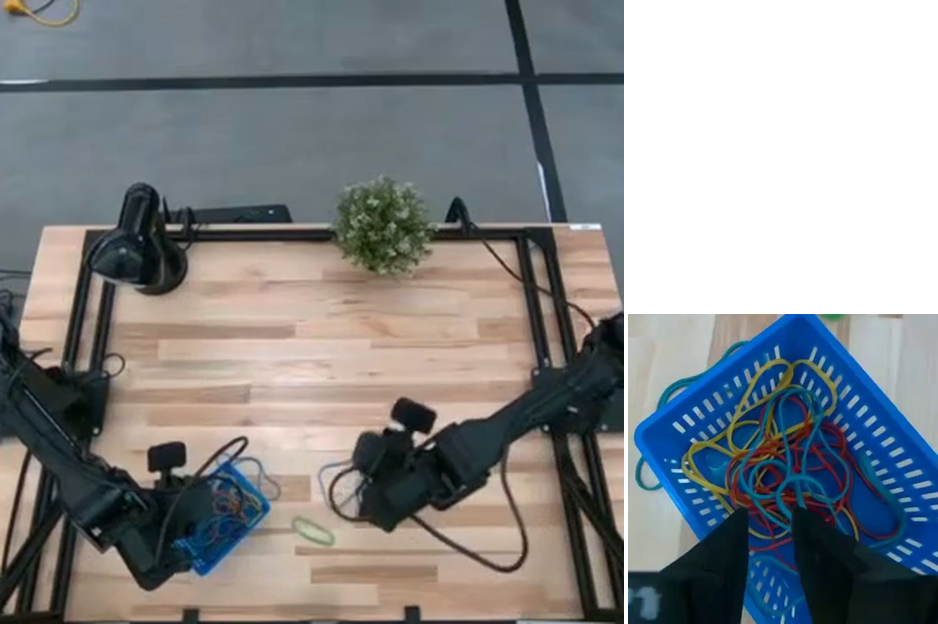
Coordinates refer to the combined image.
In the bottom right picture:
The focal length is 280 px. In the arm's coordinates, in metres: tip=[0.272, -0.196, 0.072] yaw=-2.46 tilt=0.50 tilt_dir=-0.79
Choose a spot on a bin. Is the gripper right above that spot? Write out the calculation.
Bin: pixel (686, 430)
Where the gripper would land: (769, 517)
Offset right in the image ≈ -0.049 m
Offset up in the image ≈ 0.052 m
Image right, in the arm's axes = (cos(yaw), sin(yaw)) = (cos(-2.46), sin(-2.46)) = (-0.777, -0.630)
Image up, in the arm's axes = (-sin(yaw), cos(yaw)) = (0.630, -0.777)
Move = offset right × image right + offset up × image up = -0.049 × (-0.777, -0.630) + 0.052 × (0.630, -0.777) = (0.071, -0.010) m
Goal = tip + move = (0.272, -0.196) + (0.071, -0.010) = (0.343, -0.206) m
Length of the move = √(0.071² + (-0.010)²) = 0.072 m
Lined up (within 0.02 m)? 0.072 ≥ 0.02, so no
